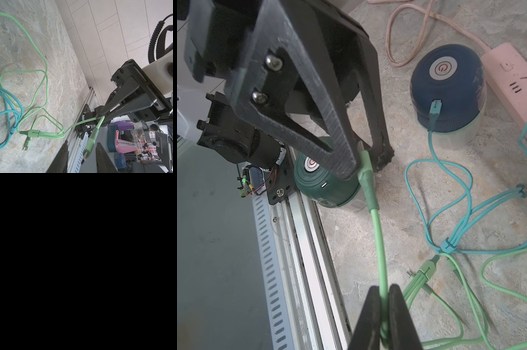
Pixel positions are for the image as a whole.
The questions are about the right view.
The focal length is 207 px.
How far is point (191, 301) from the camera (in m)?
0.44
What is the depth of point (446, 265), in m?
0.28
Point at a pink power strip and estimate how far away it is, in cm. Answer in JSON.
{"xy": [513, 76], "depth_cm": 28.8}
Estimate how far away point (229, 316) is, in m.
0.39
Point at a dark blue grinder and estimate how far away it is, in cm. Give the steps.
Position in the image: (447, 85)
Opposite edges: (412, 103), (486, 91)
Size in the image = sqrt((486 - 412)^2 + (103 - 91)^2) = 75 px
True size: about 8.4 cm
Distance = focal length * true size / size in the image = 207 * 8.4 / 75 = 23.2 cm
